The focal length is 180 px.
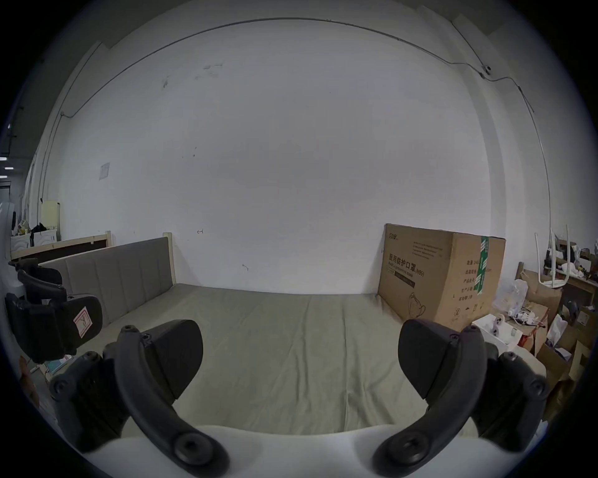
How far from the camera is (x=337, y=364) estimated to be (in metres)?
0.51

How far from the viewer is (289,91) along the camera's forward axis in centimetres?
96.5

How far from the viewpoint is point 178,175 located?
40.77 inches

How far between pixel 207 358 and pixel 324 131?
134.1cm

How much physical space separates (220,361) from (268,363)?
6.64 inches

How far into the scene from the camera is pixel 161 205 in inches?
41.50

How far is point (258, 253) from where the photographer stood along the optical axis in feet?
3.66

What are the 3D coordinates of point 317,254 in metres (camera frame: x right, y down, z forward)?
(0.119, 0.096, 1.121)

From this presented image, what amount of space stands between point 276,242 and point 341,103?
3.505 feet

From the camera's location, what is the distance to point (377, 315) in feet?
2.77

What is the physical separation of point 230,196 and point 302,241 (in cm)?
55.1

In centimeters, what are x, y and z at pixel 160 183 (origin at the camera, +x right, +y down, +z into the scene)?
(-105.3, -42.7, 103.1)

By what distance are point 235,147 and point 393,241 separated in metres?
1.19

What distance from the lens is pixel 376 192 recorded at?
1.07 metres

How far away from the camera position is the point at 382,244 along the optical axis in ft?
3.67

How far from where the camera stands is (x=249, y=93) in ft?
3.17

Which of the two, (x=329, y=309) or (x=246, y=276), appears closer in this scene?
(x=329, y=309)

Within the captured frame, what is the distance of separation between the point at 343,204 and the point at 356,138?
0.46 metres

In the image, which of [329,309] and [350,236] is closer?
[329,309]

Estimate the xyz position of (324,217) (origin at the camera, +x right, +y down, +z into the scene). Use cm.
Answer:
(15.9, -13.7, 109.2)

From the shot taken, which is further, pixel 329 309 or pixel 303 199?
pixel 303 199
